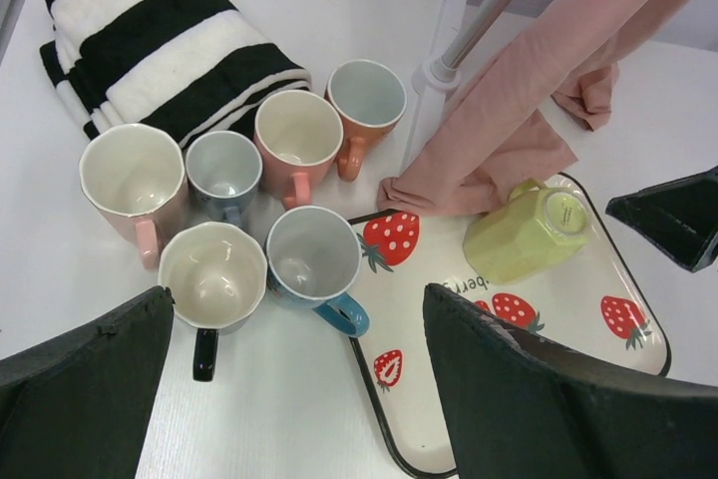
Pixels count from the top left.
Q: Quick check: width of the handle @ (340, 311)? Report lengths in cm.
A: I'd estimate 4.0 centimeters.
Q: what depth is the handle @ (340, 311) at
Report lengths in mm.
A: I'd say 371 millimeters.
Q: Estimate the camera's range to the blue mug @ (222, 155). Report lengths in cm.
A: Estimated at 40.8 centimeters.
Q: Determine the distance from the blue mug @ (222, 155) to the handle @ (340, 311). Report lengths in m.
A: It comes to 0.183 meters.
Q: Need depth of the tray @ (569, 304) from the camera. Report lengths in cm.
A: Close to 48.9 centimeters.
